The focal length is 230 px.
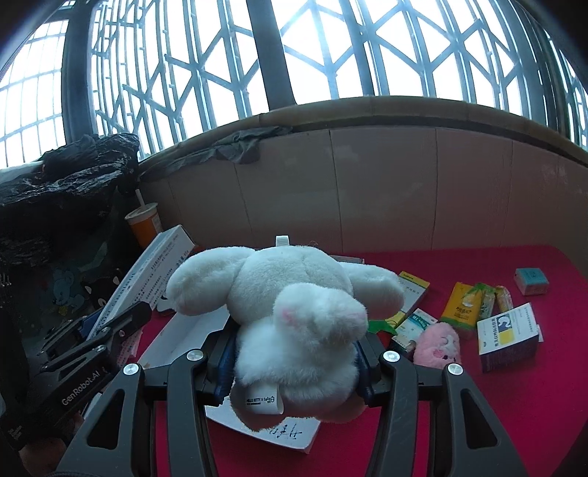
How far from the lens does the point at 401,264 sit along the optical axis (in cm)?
40.0

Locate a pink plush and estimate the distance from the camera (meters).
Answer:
[439, 345], 0.191 meters

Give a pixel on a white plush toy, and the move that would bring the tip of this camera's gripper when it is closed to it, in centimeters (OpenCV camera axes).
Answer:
(294, 294), offset (0.0, -2.2, -5.1)

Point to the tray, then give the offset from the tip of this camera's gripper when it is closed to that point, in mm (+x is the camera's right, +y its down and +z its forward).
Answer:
(184,330), offset (-175, 90, 198)

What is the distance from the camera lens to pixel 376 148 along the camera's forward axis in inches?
13.73

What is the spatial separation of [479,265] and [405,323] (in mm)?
249

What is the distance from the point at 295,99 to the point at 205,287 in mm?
504

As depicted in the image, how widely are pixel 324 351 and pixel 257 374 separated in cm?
2.4

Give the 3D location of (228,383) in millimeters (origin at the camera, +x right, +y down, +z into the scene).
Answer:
(-23, 48, 72)

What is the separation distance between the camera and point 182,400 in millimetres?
53

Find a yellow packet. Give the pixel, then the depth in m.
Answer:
(465, 301), 0.239 m

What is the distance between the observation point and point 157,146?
69.4 cm

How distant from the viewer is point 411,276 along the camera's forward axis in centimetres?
33.2

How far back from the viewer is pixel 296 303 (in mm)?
75

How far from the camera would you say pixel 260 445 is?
17.7cm

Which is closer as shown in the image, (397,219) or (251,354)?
(251,354)

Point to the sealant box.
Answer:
[154, 264]

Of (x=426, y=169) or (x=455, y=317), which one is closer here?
(x=455, y=317)

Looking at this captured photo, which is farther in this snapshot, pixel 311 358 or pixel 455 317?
pixel 455 317

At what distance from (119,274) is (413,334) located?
1.517 feet

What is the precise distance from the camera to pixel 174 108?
0.59 meters

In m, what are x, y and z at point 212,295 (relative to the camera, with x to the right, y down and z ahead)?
(-0.035, 0.019, 0.095)
